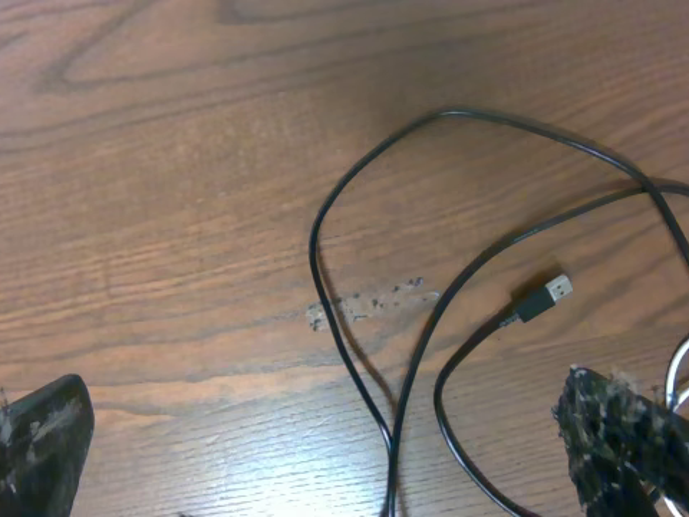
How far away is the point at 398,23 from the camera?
298 mm

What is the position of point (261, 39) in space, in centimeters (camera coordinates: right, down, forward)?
(-5.5, -14.6, 30.5)

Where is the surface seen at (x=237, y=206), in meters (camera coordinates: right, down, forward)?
(-0.070, -0.034, 0.299)

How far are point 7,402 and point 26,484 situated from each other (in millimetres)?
295

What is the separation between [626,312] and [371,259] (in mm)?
148

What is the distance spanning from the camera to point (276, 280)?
0.961 ft

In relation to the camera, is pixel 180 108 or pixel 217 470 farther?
pixel 180 108

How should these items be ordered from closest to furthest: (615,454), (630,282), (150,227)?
(615,454) → (630,282) → (150,227)

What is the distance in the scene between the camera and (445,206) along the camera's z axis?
0.942 feet

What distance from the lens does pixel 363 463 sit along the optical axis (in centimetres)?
28.0

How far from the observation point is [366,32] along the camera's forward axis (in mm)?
299

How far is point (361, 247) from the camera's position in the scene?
290 millimetres

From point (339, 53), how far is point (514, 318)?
19.7cm

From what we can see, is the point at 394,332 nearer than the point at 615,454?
No

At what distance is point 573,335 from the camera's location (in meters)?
0.28

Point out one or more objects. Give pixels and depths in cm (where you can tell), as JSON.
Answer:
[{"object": "USB plug", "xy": [547, 299], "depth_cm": 27.0}, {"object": "white cable", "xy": [675, 365]}]

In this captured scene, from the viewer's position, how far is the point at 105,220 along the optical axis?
0.31m

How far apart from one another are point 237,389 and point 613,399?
0.791ft
